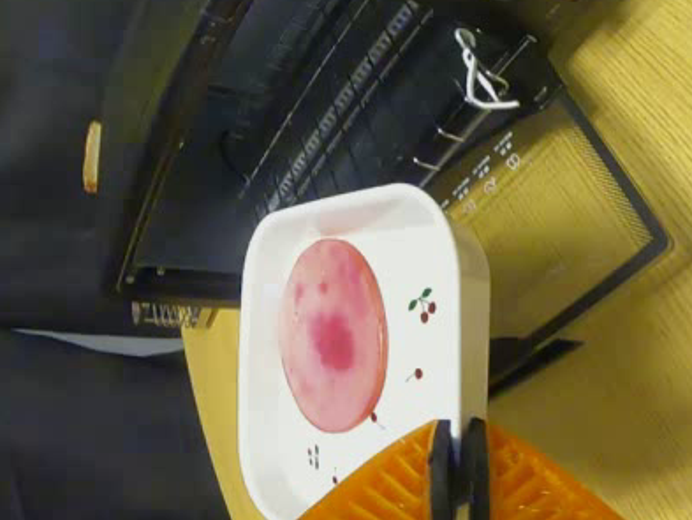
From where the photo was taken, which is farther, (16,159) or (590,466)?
(16,159)

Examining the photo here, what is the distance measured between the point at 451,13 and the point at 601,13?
103 millimetres

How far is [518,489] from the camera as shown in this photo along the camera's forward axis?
109 mm

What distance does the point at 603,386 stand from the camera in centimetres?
24.8

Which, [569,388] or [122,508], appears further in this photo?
[122,508]

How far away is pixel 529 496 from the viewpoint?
0.106 meters

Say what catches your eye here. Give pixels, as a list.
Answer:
- black toaster oven (390, 27)
- white square plate (428, 256)

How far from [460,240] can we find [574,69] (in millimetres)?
193

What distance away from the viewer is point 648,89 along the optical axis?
235 millimetres

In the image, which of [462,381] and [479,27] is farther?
[479,27]

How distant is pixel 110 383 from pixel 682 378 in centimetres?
83.2

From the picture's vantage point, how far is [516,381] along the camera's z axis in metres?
0.296

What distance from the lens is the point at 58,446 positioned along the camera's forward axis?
719 millimetres

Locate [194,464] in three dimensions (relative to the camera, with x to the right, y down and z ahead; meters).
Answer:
(-0.244, 0.355, 0.789)

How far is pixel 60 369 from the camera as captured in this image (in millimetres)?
815

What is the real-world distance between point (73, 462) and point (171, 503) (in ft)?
0.520

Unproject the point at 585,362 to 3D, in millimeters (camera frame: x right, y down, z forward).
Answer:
(115, 61, 259)

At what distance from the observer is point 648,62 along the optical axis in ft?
0.769
